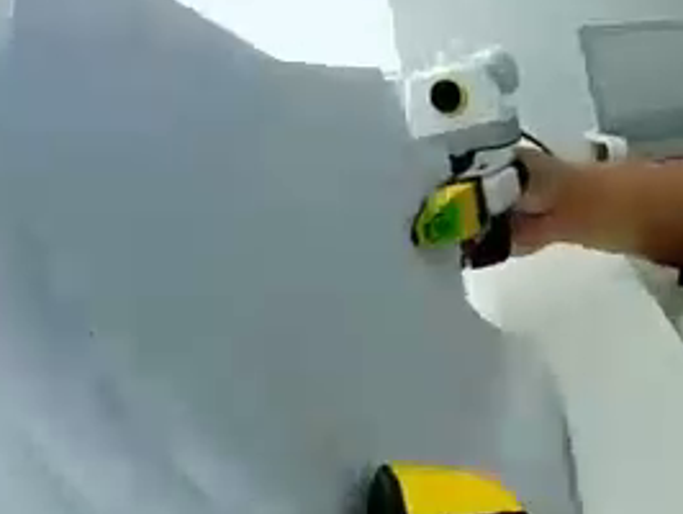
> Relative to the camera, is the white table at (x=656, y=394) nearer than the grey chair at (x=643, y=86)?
Yep
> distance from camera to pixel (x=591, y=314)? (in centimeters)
The depth is 39.8 centimeters.
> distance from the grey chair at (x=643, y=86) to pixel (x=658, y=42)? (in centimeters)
Close to 17.6 centimeters.
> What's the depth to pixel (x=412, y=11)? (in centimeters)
I'd estimate 217.1 centimeters.
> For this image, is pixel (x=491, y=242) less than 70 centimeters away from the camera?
Yep
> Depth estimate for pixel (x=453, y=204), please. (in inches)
I'd estimate 10.5 inches.
